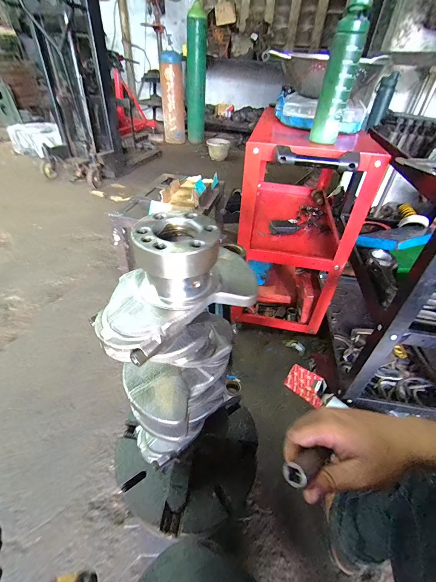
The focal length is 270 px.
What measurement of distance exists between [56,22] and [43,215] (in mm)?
1326

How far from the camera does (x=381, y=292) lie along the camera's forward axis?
69.9 centimetres

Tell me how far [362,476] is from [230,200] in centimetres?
117.4

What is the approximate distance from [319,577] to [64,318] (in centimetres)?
113.6

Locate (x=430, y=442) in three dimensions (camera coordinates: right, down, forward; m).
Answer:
(0.212, 0.151, 0.269)

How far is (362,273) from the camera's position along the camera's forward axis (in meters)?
0.805

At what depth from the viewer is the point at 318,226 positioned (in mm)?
1077

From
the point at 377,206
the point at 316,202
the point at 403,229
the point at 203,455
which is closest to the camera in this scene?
the point at 203,455

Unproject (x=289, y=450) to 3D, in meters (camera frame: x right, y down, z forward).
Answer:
(0.074, 0.165, 0.279)

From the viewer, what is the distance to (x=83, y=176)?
2.205 metres

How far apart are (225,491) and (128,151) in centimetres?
257.6

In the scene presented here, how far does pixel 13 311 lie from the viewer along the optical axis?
1.141 meters

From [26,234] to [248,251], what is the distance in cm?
146.5

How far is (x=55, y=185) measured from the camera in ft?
7.130

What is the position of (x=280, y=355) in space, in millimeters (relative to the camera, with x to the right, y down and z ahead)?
(240, 245, 1029)

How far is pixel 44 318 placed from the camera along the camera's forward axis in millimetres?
1126

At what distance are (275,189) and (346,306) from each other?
2.110 feet

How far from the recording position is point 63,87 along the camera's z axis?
6.872ft

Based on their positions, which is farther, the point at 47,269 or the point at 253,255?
the point at 47,269

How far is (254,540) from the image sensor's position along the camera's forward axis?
628 millimetres

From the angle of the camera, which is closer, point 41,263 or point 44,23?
point 41,263

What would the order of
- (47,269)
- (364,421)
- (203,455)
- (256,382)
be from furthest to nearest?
(47,269), (256,382), (203,455), (364,421)

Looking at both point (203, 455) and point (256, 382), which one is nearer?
point (203, 455)
